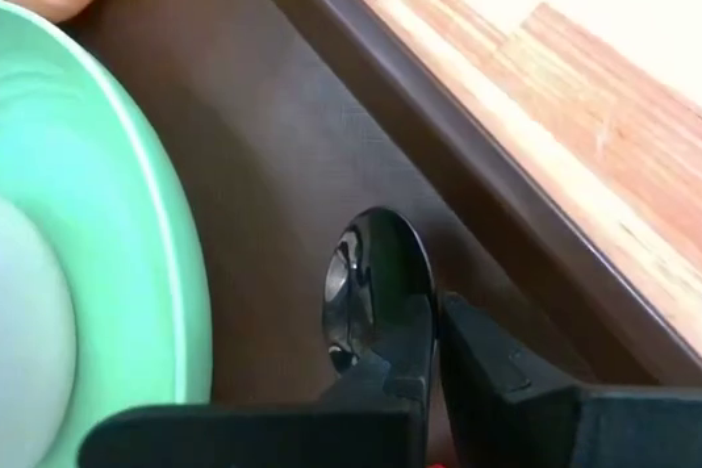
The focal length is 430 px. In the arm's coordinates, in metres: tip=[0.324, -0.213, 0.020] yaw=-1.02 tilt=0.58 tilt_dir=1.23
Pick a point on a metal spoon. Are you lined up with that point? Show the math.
Metal spoon: at (372, 284)
Going straight down, the gripper lands at: (454, 303)
Gap right in the image ≈ -0.020 m
Gap up in the image ≈ 0.006 m
Image right, in the arm's axes = (cos(yaw), sin(yaw)) = (cos(-1.02), sin(-1.02)) = (0.523, -0.852)
Image up, in the arm's axes = (-sin(yaw), cos(yaw)) = (0.852, 0.523)
Move = gap right × image right + gap up × image up = -0.020 × (0.523, -0.852) + 0.006 × (0.852, 0.523) = (-0.005, 0.020) m
Target = tip + move = (0.324, -0.213) + (-0.005, 0.020) = (0.319, -0.193) m
Distance to move = √((-0.005)² + 0.020²) = 0.021 m
Lined up (within 0.02 m)? 0.021 ≥ 0.02, so no
